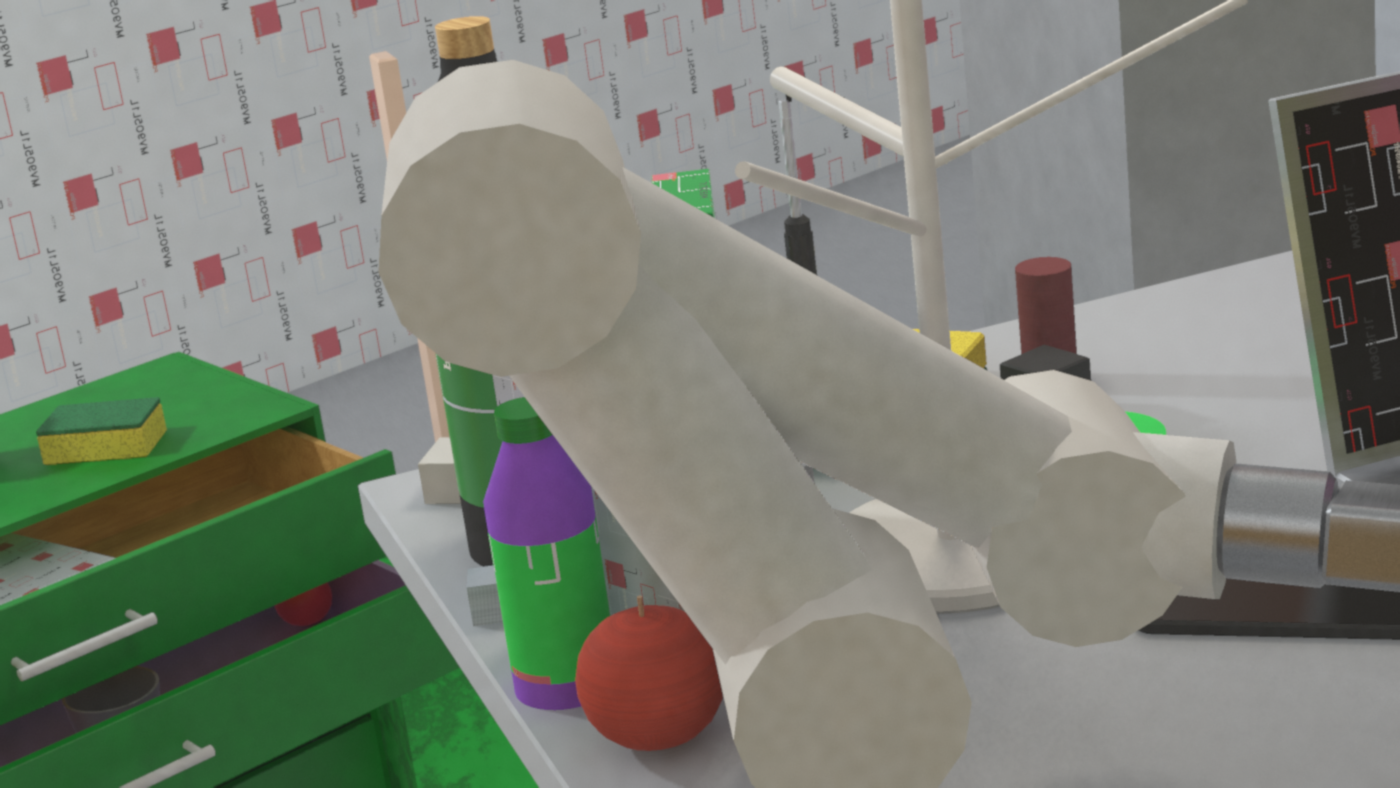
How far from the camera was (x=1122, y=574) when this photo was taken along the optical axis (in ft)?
3.295

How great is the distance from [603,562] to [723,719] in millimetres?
111

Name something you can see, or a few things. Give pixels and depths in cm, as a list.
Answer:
- cylinder [1046, 304]: 149.1 cm

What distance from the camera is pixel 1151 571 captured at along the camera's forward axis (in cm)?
100.5

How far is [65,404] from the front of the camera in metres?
2.592

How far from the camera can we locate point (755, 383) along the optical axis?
898 mm

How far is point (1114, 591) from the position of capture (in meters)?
1.007

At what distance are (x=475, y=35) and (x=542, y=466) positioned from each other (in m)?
0.258

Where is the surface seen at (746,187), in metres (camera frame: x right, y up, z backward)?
(0.098, 0.435, -4.973)

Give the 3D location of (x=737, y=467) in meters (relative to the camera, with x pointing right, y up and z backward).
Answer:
(0.014, -0.027, -0.870)

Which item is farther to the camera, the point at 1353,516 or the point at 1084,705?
the point at 1084,705

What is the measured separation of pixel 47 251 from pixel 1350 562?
3.297m

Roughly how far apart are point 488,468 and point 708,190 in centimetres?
23.6

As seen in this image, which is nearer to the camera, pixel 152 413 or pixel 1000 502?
pixel 1000 502

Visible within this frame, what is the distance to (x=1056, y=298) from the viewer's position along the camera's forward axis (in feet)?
4.890

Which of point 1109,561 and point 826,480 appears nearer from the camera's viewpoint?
point 1109,561

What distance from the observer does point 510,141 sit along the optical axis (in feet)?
2.619

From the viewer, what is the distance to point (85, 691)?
2276mm
